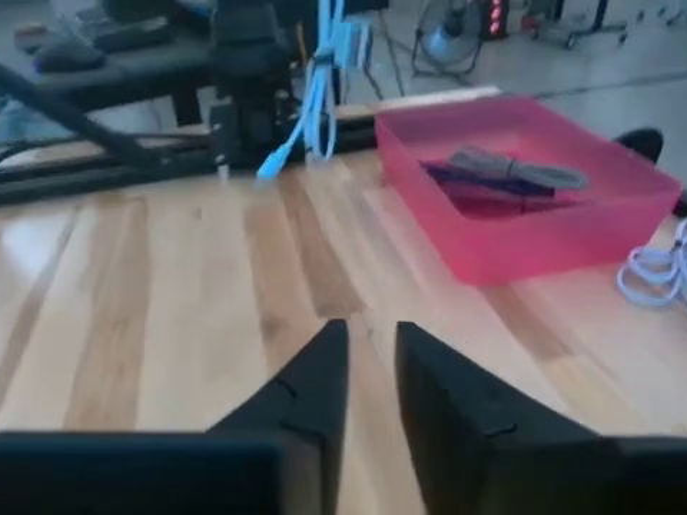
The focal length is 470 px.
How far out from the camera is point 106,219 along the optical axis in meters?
0.490

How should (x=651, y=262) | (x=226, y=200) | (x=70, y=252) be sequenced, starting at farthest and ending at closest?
(x=226, y=200)
(x=70, y=252)
(x=651, y=262)

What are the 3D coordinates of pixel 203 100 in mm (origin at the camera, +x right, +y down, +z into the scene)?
(-247, -276, 816)

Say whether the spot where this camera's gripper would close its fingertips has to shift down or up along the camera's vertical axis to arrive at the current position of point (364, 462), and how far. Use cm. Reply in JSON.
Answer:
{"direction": "down", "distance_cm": 9.6}

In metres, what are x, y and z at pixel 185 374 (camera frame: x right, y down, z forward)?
(-0.109, 0.080, 0.317)

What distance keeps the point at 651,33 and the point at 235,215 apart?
5.470 metres

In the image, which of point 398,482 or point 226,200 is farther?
point 226,200

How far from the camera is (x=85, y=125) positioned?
19.63 inches

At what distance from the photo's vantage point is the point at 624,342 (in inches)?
12.81

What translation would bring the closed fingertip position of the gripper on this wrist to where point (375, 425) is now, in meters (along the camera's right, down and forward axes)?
(0.012, 0.082, 0.171)

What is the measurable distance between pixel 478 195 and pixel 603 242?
0.401 feet

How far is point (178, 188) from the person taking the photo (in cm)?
54.2

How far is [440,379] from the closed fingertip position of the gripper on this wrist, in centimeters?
3.5

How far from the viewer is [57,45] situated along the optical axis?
0.754 meters

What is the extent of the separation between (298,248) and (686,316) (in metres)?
0.307

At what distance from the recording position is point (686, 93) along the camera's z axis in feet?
10.749

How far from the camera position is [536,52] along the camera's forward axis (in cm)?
421.0

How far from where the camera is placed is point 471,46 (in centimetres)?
377.7

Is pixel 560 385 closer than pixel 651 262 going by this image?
Yes

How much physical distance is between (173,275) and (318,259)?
0.128m

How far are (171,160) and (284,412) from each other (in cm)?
54.1

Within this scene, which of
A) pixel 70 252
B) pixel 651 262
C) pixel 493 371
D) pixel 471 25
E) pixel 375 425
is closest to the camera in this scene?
pixel 375 425

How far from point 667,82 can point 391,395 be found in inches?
163.08

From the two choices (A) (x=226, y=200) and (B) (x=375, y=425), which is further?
(A) (x=226, y=200)

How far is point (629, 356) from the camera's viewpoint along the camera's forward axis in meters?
0.315

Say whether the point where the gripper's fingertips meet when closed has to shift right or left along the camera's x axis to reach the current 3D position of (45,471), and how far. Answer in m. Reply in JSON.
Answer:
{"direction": "left", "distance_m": 0.030}

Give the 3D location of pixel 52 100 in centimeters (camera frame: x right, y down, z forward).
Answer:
(-30.5, -16.4, 47.8)
